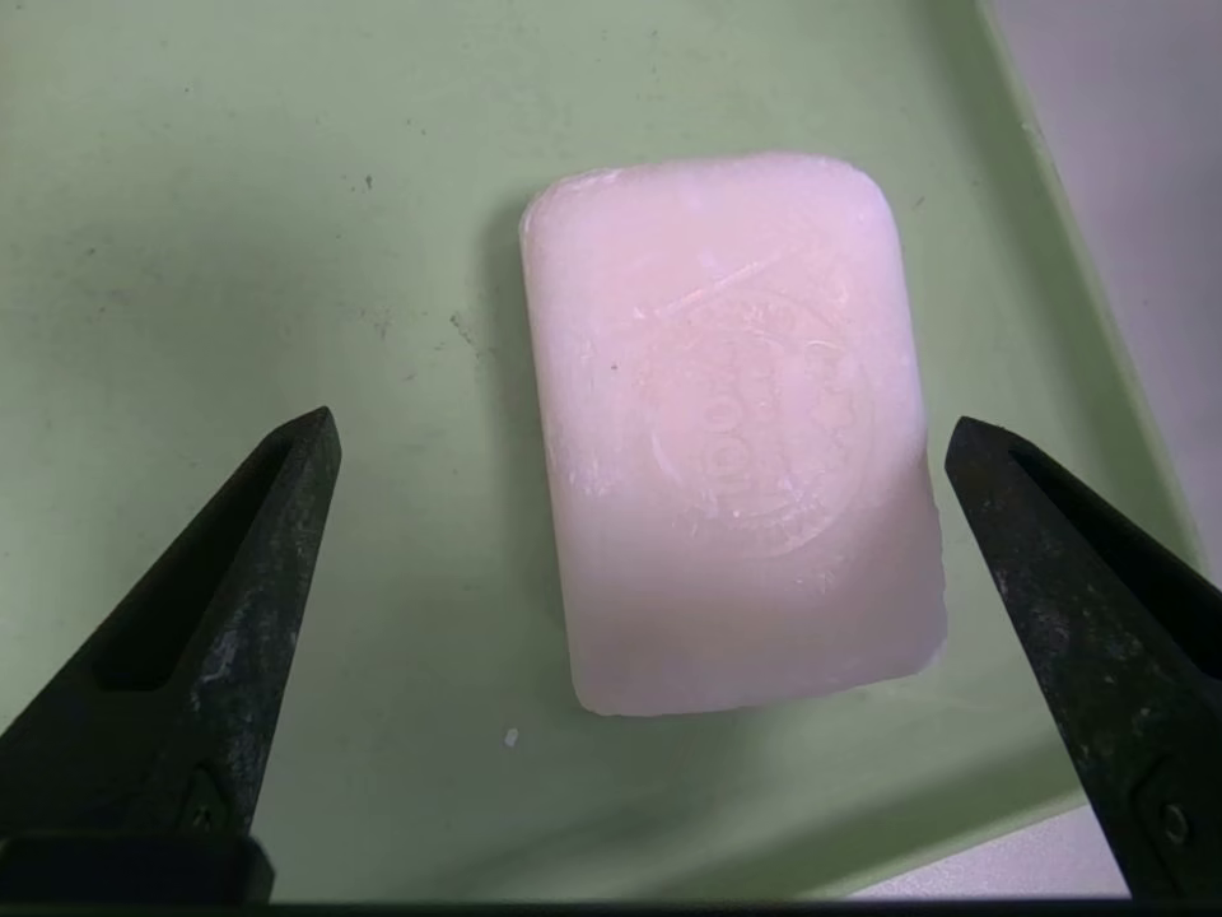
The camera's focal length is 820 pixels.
How much does the soap measure along its longest side (inches)? Round it. Leave out the unit. 3
Determine the physical width of the soap. Answer in inches. Round it. Leave out the unit. 2
the depth at the tray (inches)? Round it. Leave out the unit. 6
If I drew a straight line from the soap near column 732, row 434 to the tray near column 250, row 320, how long would it be (inches)? Round it. Leave out the unit. 4
What's the depth to the soap (inches)? Round it. Leave out the unit. 5
